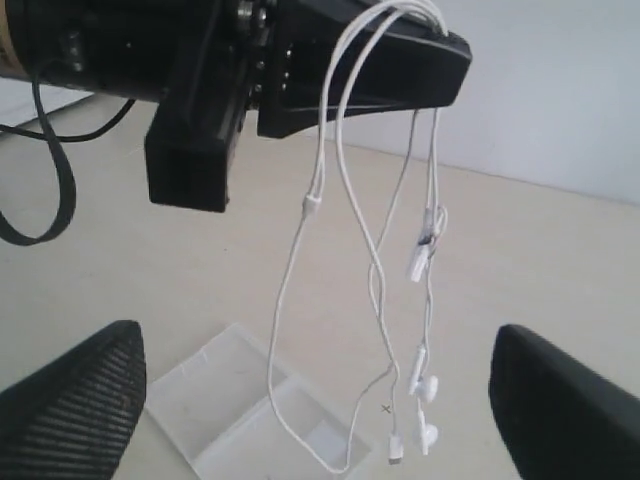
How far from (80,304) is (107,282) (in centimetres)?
4.1

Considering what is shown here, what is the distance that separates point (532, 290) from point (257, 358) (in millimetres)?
280

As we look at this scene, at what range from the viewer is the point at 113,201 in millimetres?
790

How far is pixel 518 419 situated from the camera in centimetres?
10.6

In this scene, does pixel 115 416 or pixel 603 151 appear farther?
pixel 603 151

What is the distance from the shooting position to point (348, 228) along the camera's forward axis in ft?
2.070

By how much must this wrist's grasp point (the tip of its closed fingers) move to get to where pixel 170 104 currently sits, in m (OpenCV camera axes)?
(-0.047, -0.069, 0.040)

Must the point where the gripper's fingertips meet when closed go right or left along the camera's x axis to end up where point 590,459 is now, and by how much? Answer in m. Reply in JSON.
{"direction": "right", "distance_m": 0.045}

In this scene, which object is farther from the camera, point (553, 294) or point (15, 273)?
point (15, 273)

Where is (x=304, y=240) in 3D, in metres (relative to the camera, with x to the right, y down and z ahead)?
(-0.018, 0.025, 0.625)

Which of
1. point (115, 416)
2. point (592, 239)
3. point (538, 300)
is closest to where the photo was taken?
point (115, 416)

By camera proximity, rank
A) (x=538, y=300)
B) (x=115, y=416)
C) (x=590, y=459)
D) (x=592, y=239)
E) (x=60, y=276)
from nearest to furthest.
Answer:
(x=590, y=459) < (x=115, y=416) < (x=538, y=300) < (x=592, y=239) < (x=60, y=276)

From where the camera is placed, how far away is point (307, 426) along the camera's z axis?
41.0 cm

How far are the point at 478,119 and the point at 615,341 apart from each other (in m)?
0.326

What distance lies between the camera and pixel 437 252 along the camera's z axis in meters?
0.566

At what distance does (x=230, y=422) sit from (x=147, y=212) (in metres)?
0.414

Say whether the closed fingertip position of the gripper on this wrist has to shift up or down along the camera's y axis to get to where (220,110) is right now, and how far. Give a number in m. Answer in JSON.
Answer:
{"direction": "up", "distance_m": 0.070}

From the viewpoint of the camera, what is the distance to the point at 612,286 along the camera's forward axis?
1.587 feet

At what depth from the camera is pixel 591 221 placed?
1.871ft

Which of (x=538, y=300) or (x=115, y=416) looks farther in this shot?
(x=538, y=300)

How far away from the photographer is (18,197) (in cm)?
85.6

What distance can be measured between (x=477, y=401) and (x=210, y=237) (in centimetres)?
39.9

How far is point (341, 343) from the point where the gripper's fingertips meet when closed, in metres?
0.368

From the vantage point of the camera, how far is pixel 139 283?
23.80 inches

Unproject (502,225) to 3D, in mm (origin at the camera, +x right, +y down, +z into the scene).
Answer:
(219, 6, 589)

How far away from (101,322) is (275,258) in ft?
0.681

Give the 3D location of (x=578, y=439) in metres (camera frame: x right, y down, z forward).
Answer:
(0.045, 0.037, 0.085)
